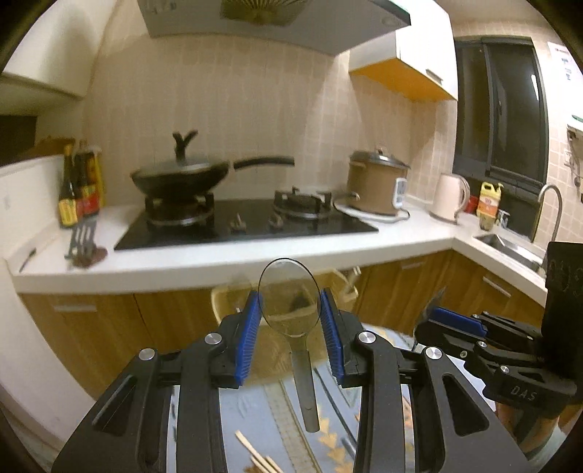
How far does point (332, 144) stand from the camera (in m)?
1.025

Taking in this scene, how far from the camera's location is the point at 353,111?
0.988 m

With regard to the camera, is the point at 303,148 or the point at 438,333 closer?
the point at 438,333

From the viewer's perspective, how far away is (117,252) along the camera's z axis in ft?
1.258

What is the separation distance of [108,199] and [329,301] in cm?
103.0

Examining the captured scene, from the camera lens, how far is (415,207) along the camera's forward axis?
1.142 metres

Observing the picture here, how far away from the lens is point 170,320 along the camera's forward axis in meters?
0.426

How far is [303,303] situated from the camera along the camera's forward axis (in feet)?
0.397

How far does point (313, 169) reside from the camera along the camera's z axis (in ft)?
3.418

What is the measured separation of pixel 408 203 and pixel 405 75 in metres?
0.756

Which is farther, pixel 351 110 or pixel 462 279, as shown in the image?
pixel 351 110

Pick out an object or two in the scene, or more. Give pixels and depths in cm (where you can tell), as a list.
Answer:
- shiny black glass hob [251,227]
- glossy white stone-like counter [226,264]: 40.9 cm

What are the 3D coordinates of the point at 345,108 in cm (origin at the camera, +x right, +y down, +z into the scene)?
(27.6, -67.1, 96.9)

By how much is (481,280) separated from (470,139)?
1156 mm

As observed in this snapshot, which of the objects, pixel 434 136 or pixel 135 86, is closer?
pixel 135 86

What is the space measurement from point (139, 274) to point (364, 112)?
1.207m

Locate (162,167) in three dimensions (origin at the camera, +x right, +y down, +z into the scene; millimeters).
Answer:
(-331, -189, 488)

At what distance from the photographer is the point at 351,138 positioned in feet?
3.443
